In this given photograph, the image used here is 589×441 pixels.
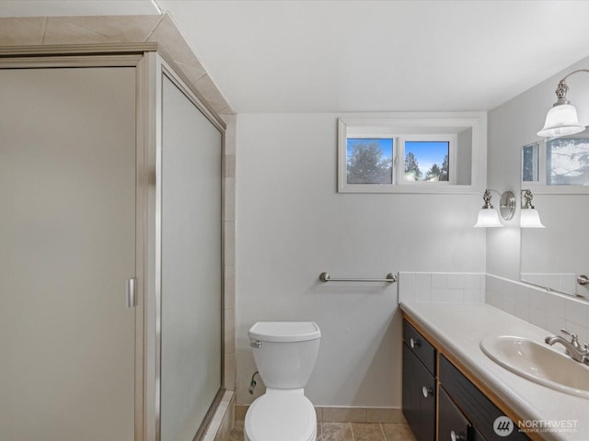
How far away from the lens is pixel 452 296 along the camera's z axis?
2.18 meters

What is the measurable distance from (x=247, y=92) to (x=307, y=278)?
1.32m

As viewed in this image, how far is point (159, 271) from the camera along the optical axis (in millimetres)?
1208

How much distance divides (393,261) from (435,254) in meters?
0.31

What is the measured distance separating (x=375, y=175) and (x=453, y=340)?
1.27 meters

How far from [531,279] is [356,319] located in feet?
3.56

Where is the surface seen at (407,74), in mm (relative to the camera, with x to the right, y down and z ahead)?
(609, -787, 1646)

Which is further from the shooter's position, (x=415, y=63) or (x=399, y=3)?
(x=415, y=63)

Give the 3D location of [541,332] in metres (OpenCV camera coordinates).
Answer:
(1.29, 0.58, 1.59)

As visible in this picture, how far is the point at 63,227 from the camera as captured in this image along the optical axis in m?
1.22

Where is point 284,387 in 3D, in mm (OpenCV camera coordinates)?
(-61, 1053, 1923)

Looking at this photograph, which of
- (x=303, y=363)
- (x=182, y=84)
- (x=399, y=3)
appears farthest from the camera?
(x=303, y=363)

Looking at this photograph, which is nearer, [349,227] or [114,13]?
[114,13]

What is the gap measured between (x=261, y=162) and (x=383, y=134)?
0.95m

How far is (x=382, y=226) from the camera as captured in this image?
7.25ft

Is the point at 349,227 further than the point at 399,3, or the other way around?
the point at 349,227

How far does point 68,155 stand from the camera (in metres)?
1.21

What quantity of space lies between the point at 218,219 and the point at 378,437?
182 centimetres

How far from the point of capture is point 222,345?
2180 millimetres

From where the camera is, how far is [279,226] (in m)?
2.23

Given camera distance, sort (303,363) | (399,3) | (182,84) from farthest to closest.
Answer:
(303,363)
(182,84)
(399,3)

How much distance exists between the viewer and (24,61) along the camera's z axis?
1.21 metres

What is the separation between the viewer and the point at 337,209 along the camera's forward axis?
2.22 m
